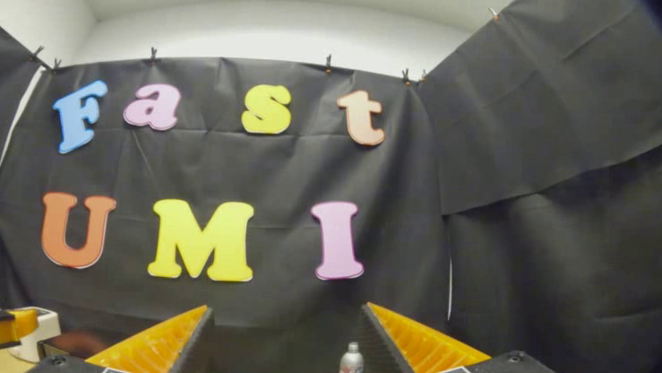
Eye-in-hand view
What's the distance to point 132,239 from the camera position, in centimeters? 78.2
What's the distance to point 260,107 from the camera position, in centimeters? 111.9
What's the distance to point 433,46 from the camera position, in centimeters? 211.1
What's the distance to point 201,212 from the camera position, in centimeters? 90.2
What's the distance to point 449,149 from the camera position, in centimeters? 113.4
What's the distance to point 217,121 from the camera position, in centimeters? 104.3
